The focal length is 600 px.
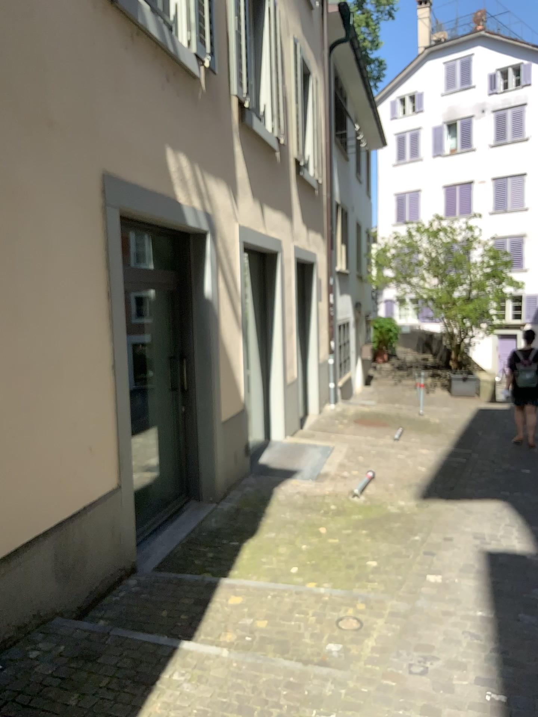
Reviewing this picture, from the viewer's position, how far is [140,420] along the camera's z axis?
4879 mm

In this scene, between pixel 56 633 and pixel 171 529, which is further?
pixel 171 529

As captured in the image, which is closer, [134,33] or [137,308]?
[134,33]

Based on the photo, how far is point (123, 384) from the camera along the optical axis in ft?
12.8

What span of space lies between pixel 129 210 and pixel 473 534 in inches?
136

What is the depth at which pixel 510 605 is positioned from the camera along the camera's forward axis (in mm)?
3377

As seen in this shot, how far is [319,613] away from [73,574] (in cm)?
135

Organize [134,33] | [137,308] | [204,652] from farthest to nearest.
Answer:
[137,308] → [134,33] → [204,652]

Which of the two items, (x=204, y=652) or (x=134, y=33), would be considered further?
(x=134, y=33)

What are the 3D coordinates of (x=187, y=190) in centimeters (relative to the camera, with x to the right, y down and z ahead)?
(-67, -135, 492)

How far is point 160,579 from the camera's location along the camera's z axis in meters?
3.86

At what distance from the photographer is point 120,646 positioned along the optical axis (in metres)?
2.83

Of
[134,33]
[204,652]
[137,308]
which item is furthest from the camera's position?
[137,308]

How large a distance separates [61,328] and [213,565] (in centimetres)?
194

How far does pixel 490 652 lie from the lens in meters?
2.86

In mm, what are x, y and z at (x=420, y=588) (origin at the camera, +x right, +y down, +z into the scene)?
(897, 1385, 3609)

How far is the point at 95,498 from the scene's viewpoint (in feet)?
11.5

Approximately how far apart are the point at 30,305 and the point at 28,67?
1.16 meters

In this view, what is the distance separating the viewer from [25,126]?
291cm

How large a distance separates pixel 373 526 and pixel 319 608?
5.26 ft

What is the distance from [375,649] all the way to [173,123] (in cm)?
386

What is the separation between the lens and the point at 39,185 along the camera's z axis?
3.02 meters

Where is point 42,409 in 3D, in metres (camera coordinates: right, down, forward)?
(-1.15, 0.27, 3.05)
